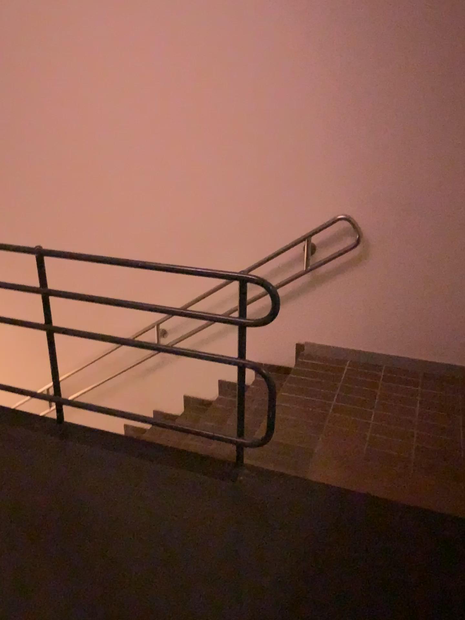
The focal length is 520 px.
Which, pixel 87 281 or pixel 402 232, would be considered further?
pixel 87 281

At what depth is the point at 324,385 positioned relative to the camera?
2.93m

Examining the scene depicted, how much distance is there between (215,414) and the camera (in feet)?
10.8

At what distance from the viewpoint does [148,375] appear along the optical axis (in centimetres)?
383

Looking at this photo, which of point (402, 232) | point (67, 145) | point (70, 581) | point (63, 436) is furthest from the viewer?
point (67, 145)

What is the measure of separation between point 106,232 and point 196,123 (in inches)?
39.4

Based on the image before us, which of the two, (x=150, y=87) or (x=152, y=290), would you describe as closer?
(x=150, y=87)

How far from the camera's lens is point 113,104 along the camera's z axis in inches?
124

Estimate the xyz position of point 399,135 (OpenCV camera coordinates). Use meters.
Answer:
(0.86, -0.86, 2.64)

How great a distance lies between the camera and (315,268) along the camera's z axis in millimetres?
3074

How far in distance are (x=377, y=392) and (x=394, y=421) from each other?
279 millimetres

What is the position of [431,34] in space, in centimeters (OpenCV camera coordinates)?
(94, -127, 244)

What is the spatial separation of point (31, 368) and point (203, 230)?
6.30 feet

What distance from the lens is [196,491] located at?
2.11m

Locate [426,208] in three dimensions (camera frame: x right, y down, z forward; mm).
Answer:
(1024, -499, 2713)

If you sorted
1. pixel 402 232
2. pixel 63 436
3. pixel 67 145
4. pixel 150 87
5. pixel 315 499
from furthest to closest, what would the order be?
pixel 67 145 > pixel 150 87 > pixel 402 232 > pixel 63 436 > pixel 315 499

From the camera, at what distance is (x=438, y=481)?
2158 millimetres

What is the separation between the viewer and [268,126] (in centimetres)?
286

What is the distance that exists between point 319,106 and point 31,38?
1866 mm

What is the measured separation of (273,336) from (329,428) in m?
0.95

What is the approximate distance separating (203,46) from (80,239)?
154 centimetres

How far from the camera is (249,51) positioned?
2758mm

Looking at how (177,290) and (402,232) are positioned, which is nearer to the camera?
(402,232)
